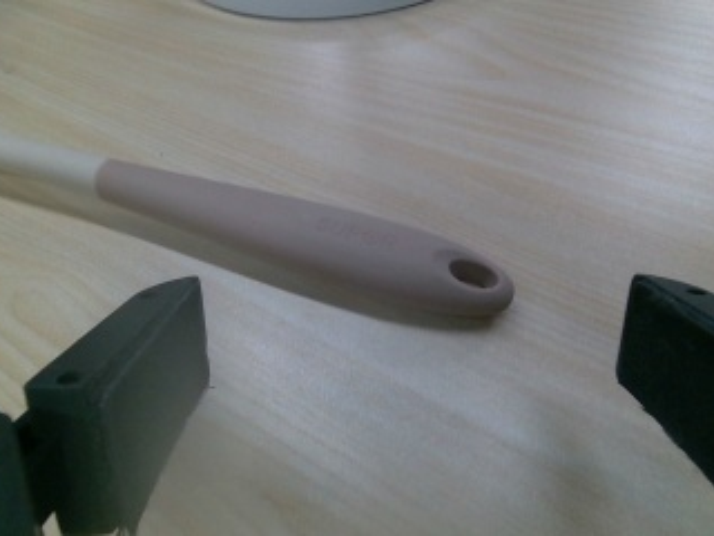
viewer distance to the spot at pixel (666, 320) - 8.0 cm.
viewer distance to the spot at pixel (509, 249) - 14.7 cm.
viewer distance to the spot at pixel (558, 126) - 17.4 cm.
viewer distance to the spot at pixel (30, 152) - 17.4 cm.
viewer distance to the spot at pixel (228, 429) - 12.4 cm.
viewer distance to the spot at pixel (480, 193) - 16.0 cm.
